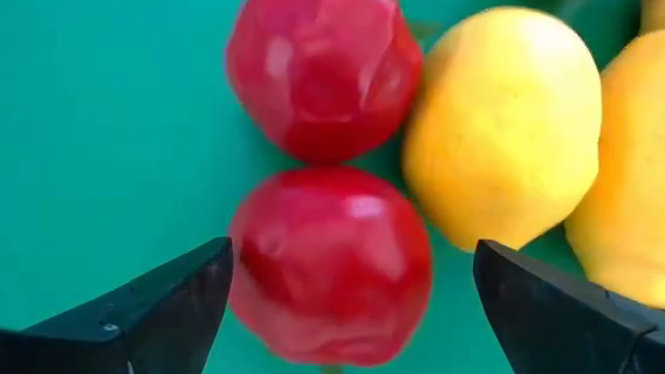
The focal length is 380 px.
The camera is separated from the surface at column 639, row 253 by 0.136 m.
Comparing how far the orange lemon at column 501, row 143 and the surface at column 568, row 265 are from the camera, the farther is the surface at column 568, row 265.
The depth of the surface at column 636, row 109 is 0.136 m.
The straight-line distance between the surface at column 629, row 247 and the surface at column 568, row 265 is 0.044 m.
